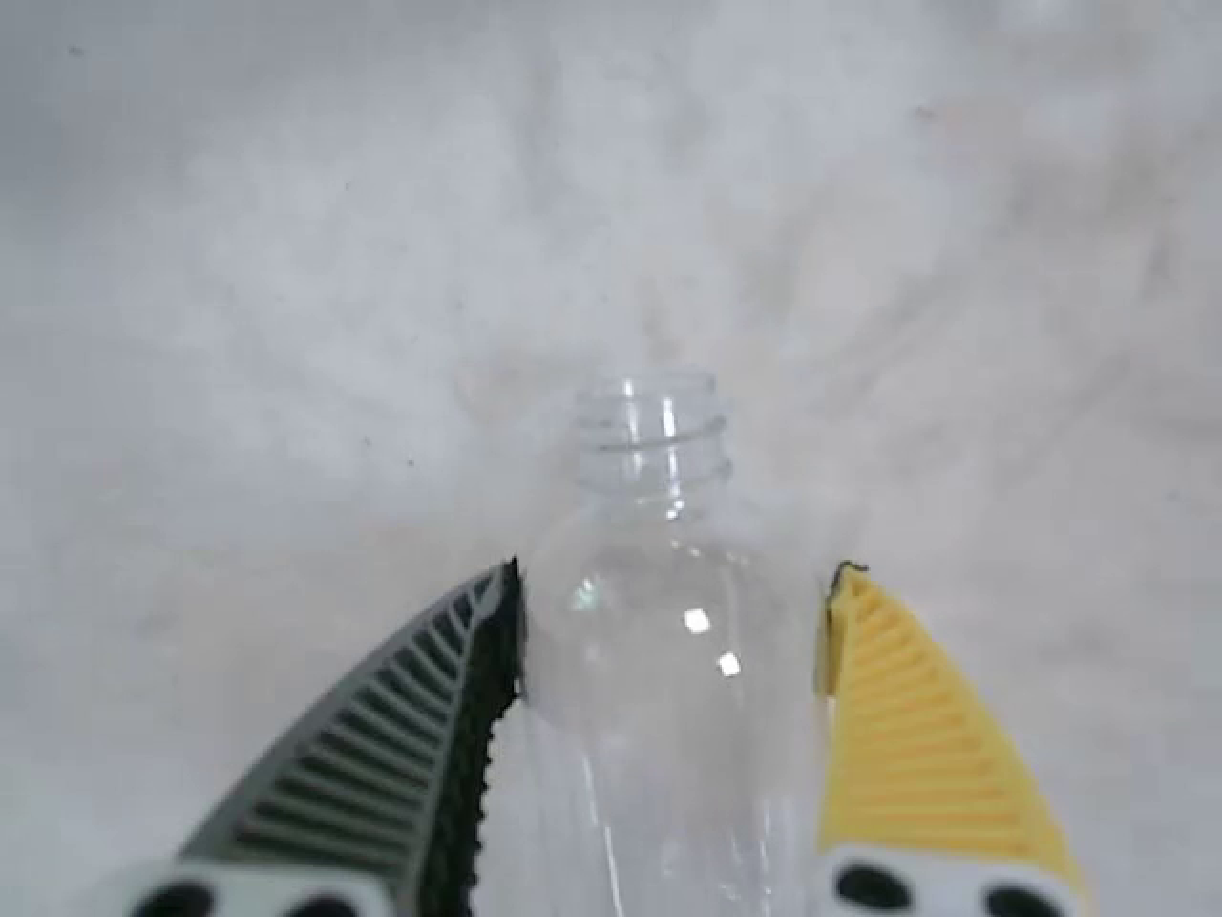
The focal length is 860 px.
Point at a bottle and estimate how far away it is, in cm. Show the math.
Location: (676, 717)
Edge pixels: (526, 644), (814, 644)
Size in pixels = 814 - 526 = 288 px
Real size: about 4.4 cm
Distance = focal length * real size / size in pixels = 860 * 4.4 / 288 = 13.1 cm
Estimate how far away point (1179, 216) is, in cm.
12.0
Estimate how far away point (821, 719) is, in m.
0.129
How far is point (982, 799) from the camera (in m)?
0.086
